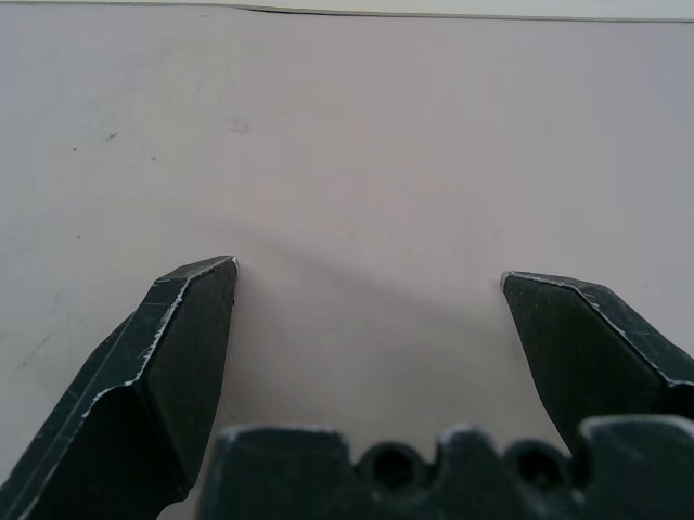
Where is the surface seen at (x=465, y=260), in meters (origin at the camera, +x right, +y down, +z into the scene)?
(0.033, 0.000, 0.112)

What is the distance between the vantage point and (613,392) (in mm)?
65

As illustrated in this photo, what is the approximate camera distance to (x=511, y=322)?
10.4 centimetres

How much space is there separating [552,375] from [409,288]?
1.50 inches

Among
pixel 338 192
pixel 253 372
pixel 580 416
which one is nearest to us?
pixel 580 416

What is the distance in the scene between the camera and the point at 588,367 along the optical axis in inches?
2.77

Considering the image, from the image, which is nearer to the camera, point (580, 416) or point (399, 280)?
point (580, 416)

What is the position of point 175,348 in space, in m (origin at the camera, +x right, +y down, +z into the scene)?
(-0.025, 0.014, 0.065)

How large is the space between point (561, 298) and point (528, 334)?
15 mm

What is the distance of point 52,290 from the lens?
0.102 meters

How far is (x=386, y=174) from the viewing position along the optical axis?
0.408 feet

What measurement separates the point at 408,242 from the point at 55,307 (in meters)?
0.088

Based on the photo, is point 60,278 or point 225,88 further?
point 225,88

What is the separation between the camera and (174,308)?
0.068 metres

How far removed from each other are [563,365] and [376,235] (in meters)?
0.055

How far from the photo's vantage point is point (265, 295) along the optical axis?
10.4cm

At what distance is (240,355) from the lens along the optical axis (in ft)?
0.314

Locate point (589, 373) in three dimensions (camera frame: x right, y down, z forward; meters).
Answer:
(0.041, 0.019, 0.070)

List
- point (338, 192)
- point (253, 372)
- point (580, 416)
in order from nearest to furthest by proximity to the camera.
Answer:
point (580, 416) < point (253, 372) < point (338, 192)

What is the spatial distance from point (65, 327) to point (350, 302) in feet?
0.217

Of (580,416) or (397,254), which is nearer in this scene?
(580,416)

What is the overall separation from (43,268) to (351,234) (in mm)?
77

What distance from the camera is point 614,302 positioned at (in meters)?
0.070
